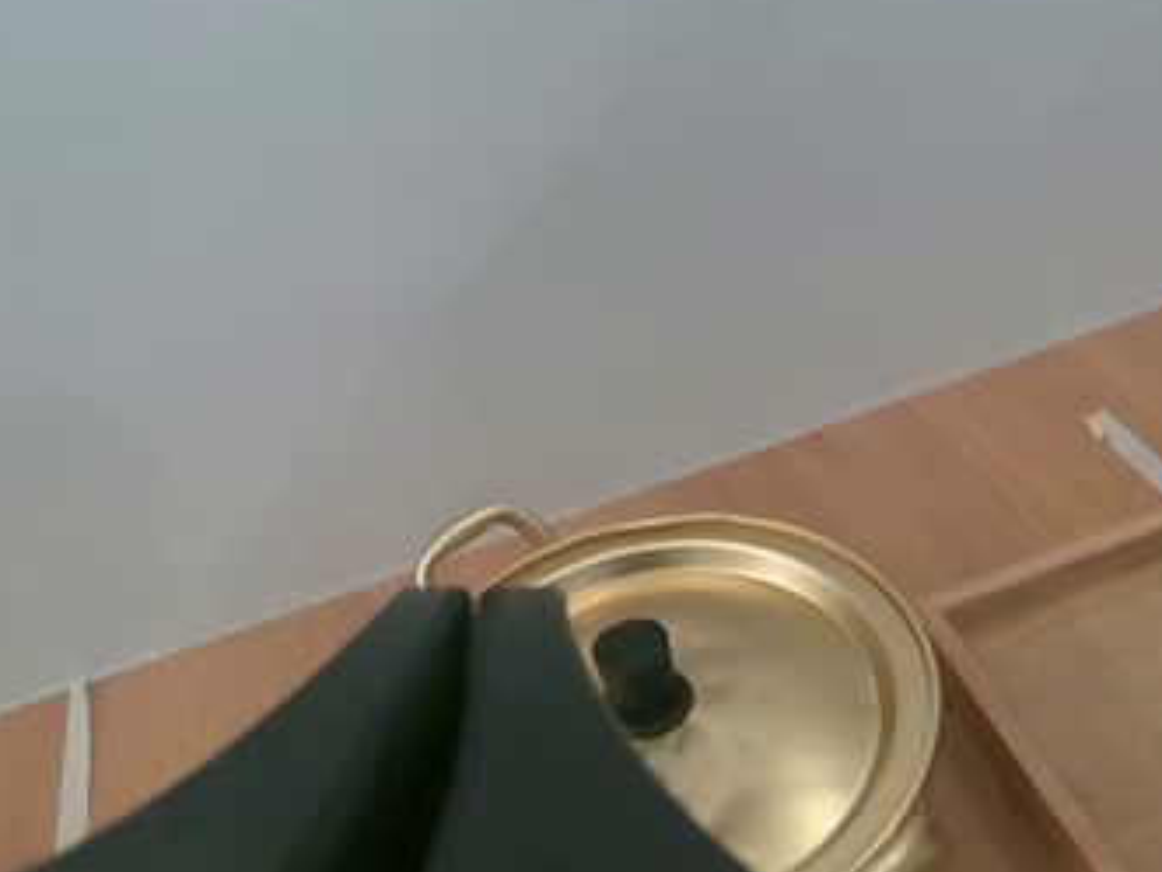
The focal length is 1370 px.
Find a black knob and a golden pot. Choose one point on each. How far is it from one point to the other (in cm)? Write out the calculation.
Black knob: at (649, 695), depth ≈ 38.4 cm
Golden pot: at (803, 730), depth ≈ 38.3 cm
Difference in the image plane ≈ 4.4 cm
Depth difference = 38.4 - 38.3 = 0.1 cm
Distance = sqrt(difference in the image plane^2 + depth difference^2) = sqrt(4.4^2 + 0.1^2) = 4.4 cm
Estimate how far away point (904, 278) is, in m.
0.602
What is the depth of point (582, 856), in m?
0.072
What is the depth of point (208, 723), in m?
0.544
